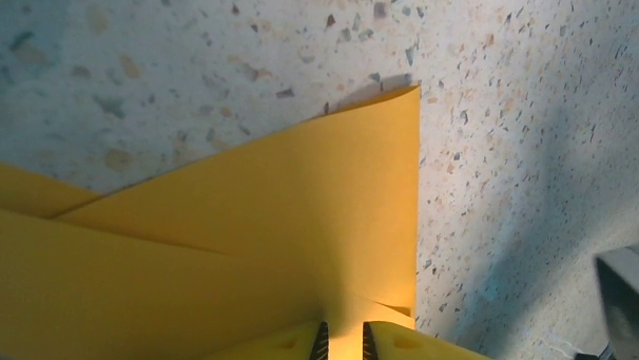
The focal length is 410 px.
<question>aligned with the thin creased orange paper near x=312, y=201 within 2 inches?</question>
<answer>Yes</answer>
